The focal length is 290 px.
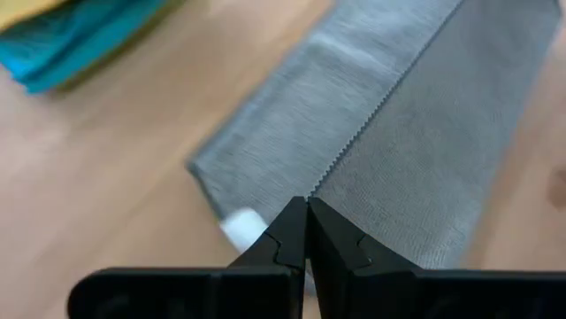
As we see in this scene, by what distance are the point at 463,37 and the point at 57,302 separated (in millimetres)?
335

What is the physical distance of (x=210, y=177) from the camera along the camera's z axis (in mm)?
180

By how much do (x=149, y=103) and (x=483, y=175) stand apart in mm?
240

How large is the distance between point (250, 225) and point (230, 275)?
140mm

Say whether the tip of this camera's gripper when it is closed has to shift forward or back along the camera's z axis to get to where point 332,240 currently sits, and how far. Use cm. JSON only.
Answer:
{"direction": "back", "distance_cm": 3.9}

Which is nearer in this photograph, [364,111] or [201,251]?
[201,251]

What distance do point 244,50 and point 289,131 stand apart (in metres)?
0.07

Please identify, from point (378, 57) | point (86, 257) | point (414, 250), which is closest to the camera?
point (86, 257)

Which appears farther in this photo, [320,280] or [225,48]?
[225,48]

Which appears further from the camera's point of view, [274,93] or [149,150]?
[274,93]

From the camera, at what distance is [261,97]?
203 millimetres

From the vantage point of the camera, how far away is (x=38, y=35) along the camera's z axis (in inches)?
6.59

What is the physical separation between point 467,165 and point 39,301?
10.81 inches

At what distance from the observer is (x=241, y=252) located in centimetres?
16.7

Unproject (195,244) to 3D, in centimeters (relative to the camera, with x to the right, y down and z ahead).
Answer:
(-5.2, 4.8, 16.6)

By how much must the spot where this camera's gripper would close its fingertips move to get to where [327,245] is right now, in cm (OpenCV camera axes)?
(0.1, 0.2, -3.6)

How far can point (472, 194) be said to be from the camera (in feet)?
0.65

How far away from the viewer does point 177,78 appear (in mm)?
199

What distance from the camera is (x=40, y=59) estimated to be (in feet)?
0.54

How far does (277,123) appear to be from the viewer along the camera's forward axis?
19.8 cm

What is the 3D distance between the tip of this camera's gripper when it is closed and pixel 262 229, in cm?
6.9

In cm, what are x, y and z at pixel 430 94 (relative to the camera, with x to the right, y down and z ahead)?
(11.1, -5.1, 21.7)

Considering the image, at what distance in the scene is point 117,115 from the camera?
0.18m

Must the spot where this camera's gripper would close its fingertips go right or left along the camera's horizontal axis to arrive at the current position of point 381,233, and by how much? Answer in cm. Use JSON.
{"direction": "right", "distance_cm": 5.1}

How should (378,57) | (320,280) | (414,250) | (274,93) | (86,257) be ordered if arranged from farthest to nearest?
1. (378,57)
2. (274,93)
3. (414,250)
4. (86,257)
5. (320,280)

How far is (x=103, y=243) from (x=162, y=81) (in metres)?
0.11

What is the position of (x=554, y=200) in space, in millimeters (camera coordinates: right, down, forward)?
(197, 28, 207)
